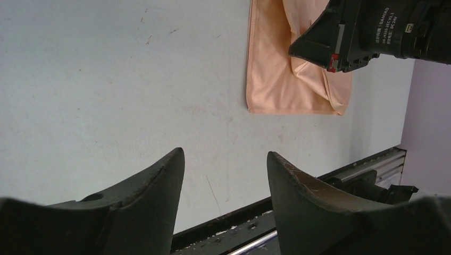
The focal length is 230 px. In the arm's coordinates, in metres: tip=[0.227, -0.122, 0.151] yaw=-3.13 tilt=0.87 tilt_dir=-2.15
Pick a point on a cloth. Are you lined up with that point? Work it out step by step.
Cloth: pixel (292, 87)
Going straight down, the gripper lands at: (156, 124)
Offset right in the picture ~ 0.230 m
Offset up in the picture ~ 0.039 m
Picture right, in the arm's axes = (cos(yaw), sin(yaw)) = (cos(-3.13), sin(-3.13)) = (-1.000, -0.012)
Picture up, in the arm's axes = (-sin(yaw), cos(yaw)) = (0.012, -1.000)
Move = offset right * picture right + offset up * picture up = 0.230 * (-1.000, -0.012) + 0.039 * (0.012, -1.000) = (-0.230, -0.042) m
Goal = tip + move = (0.227, -0.122) + (-0.230, -0.042) = (-0.003, -0.164) m
Distance to move = sqrt((-0.230)**2 + (-0.042)**2) = 0.234 m
Lined up (within 0.02 m)? 0.234 >= 0.02, so no
